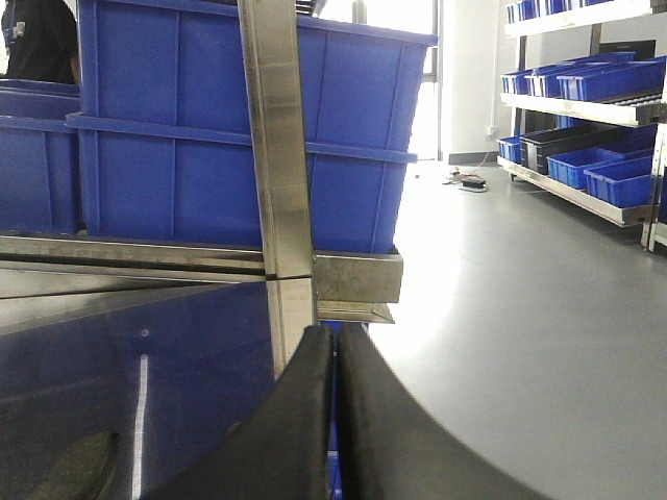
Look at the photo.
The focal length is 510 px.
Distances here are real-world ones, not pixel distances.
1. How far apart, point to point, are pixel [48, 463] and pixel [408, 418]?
They're about 375 millimetres apart.
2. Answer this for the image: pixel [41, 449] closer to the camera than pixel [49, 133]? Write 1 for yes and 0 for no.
1
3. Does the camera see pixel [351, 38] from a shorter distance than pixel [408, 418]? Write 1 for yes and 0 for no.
0
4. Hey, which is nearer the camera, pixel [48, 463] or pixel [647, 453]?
Should be pixel [48, 463].
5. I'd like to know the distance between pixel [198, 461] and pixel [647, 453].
Somewhere around 1781 millimetres.
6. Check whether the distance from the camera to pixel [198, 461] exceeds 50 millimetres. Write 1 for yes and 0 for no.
1
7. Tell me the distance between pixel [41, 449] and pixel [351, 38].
Close to 556 millimetres.
